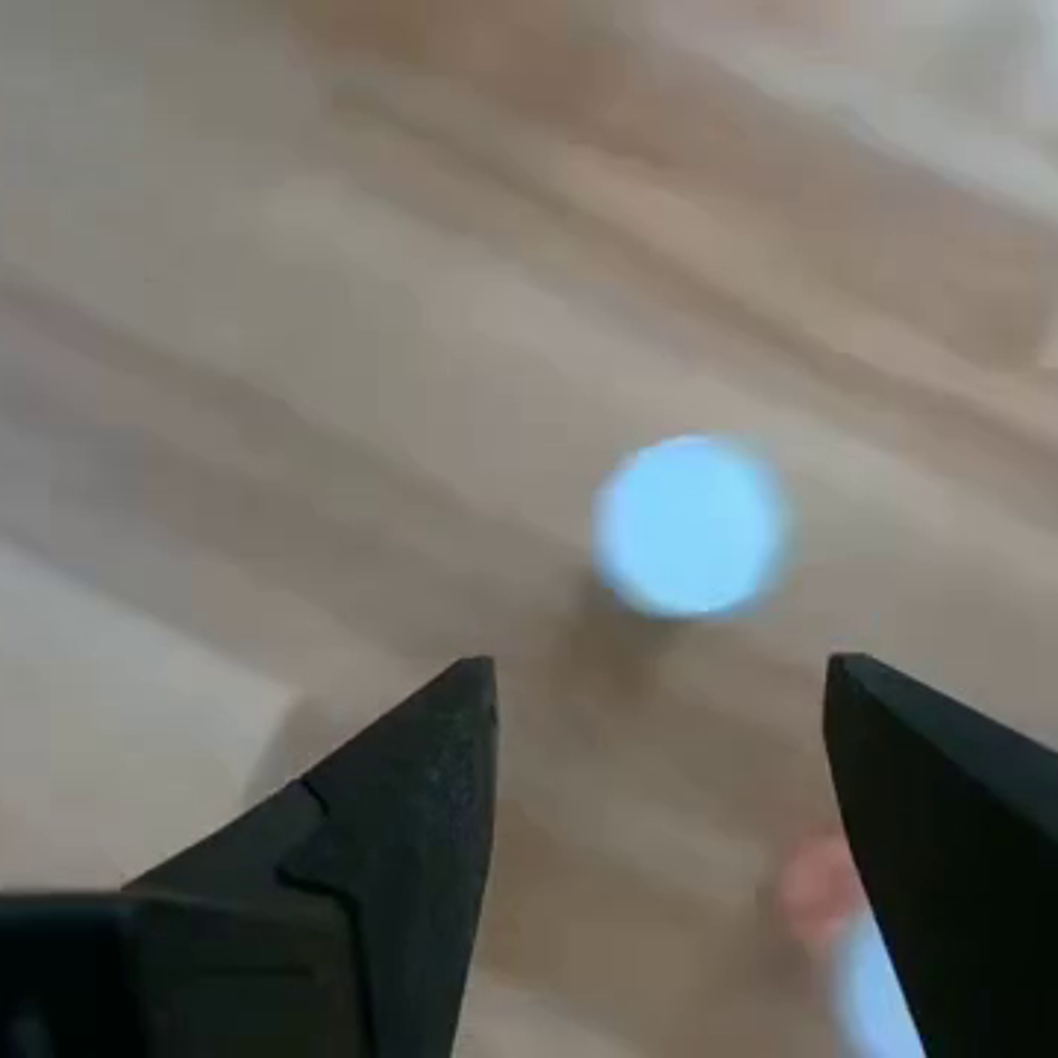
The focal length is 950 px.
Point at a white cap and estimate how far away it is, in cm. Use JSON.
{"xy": [689, 515], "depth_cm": 13.7}
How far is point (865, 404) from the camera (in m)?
0.209
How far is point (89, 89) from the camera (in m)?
0.214
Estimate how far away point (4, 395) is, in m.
0.205
